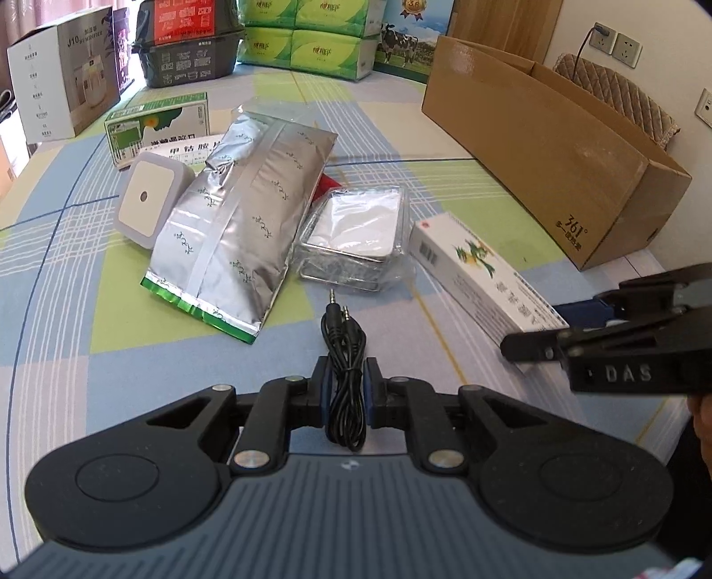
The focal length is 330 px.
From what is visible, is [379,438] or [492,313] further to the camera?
[492,313]

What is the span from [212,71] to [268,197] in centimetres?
44.1

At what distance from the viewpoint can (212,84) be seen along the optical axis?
450 mm

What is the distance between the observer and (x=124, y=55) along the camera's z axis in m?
0.380

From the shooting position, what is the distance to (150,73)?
0.408m

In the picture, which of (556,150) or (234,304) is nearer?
(234,304)

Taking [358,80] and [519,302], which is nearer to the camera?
[519,302]

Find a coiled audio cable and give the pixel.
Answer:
(345,356)

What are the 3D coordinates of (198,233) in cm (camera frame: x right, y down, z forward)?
(-8.9, -2.9, 18.0)

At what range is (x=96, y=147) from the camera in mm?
304

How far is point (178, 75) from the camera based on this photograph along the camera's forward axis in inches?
16.99

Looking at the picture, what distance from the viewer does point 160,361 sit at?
16.4cm

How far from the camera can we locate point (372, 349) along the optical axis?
7.46 inches

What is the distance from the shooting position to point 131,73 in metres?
0.436

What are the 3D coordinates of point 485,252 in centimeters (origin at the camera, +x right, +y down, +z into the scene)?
(9.5, -2.1, 21.8)

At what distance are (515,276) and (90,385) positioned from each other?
27.9cm

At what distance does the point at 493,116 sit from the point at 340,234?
25.9 cm

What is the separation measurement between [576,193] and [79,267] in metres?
0.429
